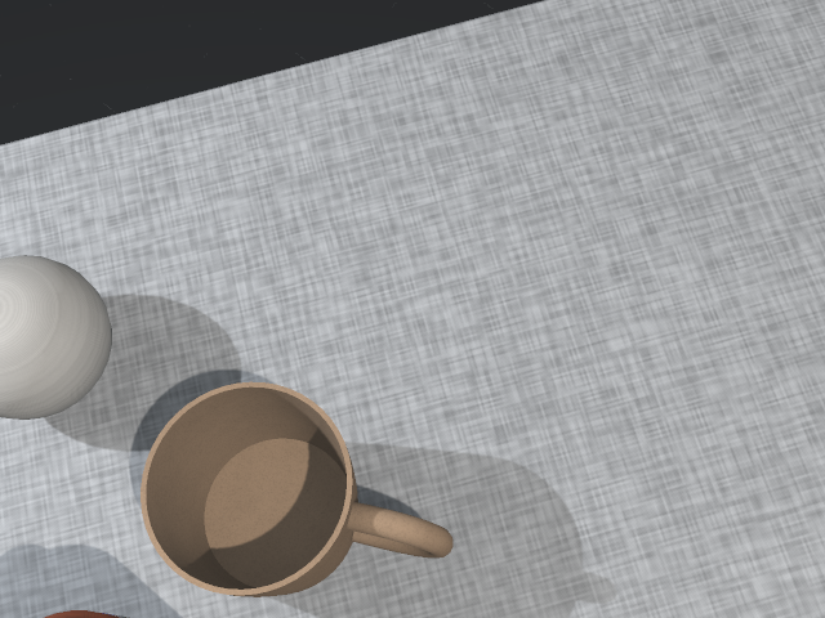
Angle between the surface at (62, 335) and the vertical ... 40 degrees
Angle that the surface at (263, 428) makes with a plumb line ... 5 degrees
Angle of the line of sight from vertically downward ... 20 degrees
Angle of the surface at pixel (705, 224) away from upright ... 90 degrees
